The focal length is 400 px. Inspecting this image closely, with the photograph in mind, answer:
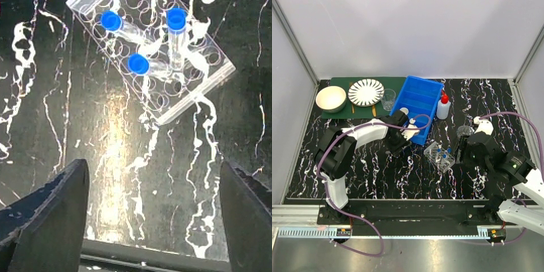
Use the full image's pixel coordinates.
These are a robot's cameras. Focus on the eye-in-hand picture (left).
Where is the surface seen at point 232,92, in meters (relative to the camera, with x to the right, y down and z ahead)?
(0.082, -0.037, 0.331)

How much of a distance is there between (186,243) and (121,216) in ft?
0.21

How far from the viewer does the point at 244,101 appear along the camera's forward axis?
0.33 metres

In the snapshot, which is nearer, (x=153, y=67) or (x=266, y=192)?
(x=266, y=192)

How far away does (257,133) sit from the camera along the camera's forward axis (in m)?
0.33

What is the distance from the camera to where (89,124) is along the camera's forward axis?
1.226ft

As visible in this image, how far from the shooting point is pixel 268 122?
324 millimetres

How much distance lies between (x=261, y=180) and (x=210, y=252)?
0.257 feet

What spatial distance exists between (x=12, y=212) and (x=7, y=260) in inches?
1.09

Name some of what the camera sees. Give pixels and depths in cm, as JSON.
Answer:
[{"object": "tube rack", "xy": [156, 97], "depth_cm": 35.1}]

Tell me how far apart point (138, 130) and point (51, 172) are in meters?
0.10

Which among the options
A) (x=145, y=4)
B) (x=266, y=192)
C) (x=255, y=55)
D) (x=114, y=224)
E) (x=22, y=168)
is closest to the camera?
(x=266, y=192)

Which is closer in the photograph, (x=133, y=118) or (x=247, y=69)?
(x=247, y=69)

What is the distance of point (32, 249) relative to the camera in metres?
0.08

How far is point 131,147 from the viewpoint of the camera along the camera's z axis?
0.36 meters

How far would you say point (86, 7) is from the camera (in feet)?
1.19

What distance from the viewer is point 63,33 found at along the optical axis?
1.226ft

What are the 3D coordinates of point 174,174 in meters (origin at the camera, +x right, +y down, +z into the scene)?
(0.035, 0.034, 0.352)
